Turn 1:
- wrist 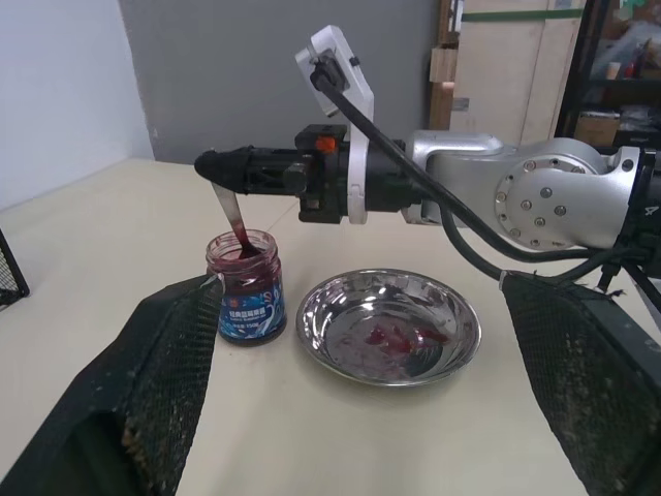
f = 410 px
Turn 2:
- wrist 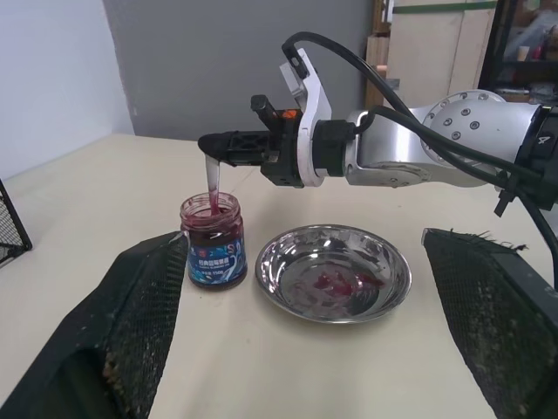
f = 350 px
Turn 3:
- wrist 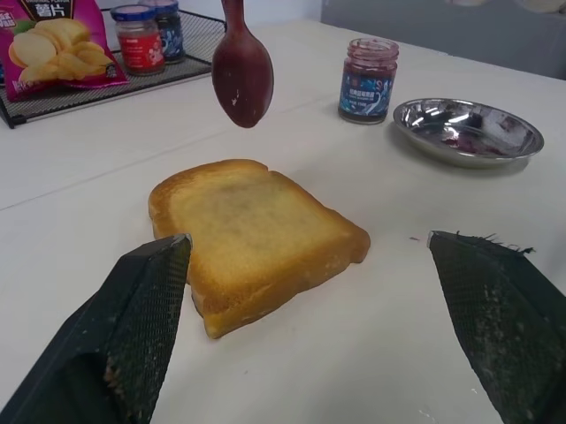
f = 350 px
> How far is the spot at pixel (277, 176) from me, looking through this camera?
Looks like 27.0 cm.
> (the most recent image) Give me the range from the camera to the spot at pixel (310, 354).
It's 18.0 cm away.
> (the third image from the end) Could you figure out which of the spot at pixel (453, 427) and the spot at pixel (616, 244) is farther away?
the spot at pixel (453, 427)
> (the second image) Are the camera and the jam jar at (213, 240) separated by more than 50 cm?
No
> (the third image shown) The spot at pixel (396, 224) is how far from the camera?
Roughly 26.2 cm from the viewpoint.
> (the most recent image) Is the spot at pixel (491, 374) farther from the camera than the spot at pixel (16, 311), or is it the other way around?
That would be the spot at pixel (16, 311).
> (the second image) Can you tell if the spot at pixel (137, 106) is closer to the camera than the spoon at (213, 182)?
No
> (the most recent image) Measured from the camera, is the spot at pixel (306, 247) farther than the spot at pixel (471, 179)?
No
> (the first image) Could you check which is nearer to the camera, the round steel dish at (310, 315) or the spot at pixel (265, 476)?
The spot at pixel (265, 476) is nearer the lens.
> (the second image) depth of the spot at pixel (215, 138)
I'd estimate 30.6 cm.
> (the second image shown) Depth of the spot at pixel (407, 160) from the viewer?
Around 23.3 cm.
